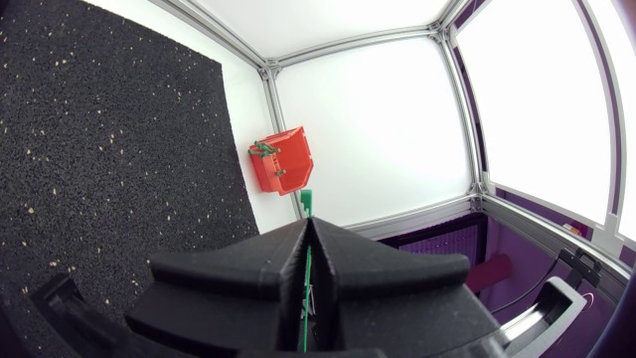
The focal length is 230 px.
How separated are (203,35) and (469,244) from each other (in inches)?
127.56

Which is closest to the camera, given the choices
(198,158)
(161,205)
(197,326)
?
(197,326)

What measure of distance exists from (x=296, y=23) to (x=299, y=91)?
11.57 inches

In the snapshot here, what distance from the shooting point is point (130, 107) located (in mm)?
222

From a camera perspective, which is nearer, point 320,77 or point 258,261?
point 258,261

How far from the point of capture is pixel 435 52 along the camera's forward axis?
738mm

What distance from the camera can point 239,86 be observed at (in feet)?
2.047

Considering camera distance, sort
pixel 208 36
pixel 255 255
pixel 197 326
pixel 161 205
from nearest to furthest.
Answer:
pixel 197 326
pixel 255 255
pixel 161 205
pixel 208 36

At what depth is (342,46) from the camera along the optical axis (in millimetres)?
778

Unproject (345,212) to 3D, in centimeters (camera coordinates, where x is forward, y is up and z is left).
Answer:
(86.8, -19.8, -14.5)

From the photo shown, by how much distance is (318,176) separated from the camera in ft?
2.867

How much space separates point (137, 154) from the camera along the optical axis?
0.227 m

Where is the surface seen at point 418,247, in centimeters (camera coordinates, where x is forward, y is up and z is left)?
(236.8, -103.2, -133.8)

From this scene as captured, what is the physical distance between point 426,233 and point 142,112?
2855 mm

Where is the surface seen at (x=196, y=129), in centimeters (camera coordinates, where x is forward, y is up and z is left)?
(36.5, 5.8, 20.1)

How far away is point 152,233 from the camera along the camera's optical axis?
0.223m

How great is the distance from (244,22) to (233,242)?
0.561 m

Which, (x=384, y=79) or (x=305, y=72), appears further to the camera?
(x=305, y=72)

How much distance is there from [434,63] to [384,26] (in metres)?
0.254

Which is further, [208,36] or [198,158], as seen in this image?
[208,36]

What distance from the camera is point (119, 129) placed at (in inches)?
7.92

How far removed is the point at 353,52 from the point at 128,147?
32.41 inches

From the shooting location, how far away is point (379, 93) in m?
0.802
